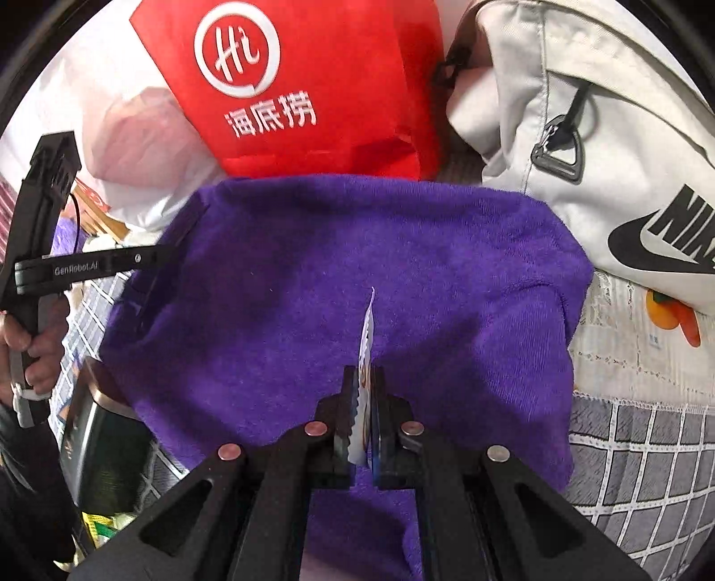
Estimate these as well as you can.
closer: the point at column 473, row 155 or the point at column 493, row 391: the point at column 493, row 391
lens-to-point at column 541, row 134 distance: 0.11 m
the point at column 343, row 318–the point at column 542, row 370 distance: 0.12 m
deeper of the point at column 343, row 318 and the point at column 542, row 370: the point at column 343, row 318
